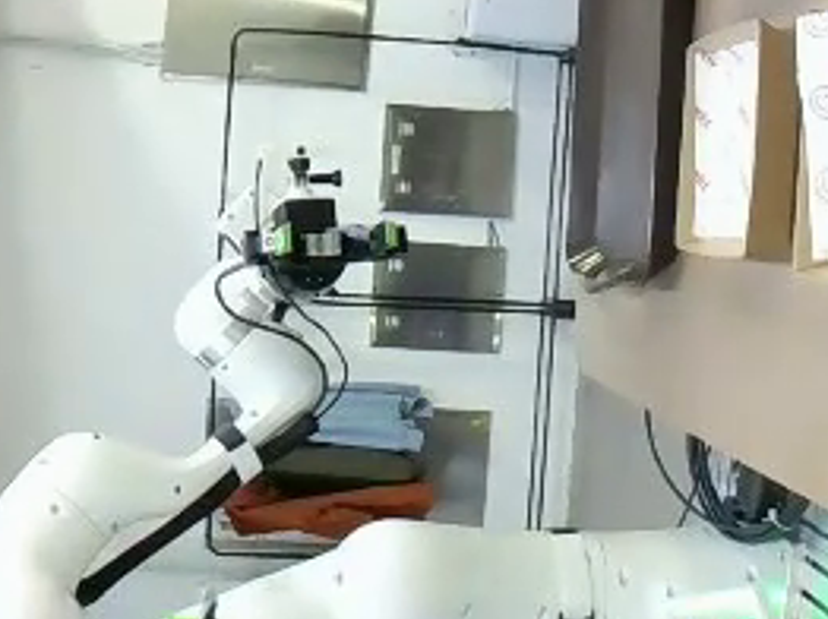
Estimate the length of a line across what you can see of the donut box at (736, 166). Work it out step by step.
Real size ≈ 15.1 cm
Opposite edges: (736, 26), (736, 257)
Apparent size = 257 − 26 = 231 px
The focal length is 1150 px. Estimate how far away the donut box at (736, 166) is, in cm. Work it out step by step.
Depth = focal length × real size ÷ apparent size = 1150 × 15.1 ÷ 231 = 75.2 cm
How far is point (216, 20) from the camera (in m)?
4.29
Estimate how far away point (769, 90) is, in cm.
66.2
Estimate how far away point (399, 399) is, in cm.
433.0
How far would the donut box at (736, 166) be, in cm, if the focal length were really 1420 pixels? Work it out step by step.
Depth = focal length × real size ÷ apparent size = 1420 × 15.1 ÷ 231 = 92.8 cm
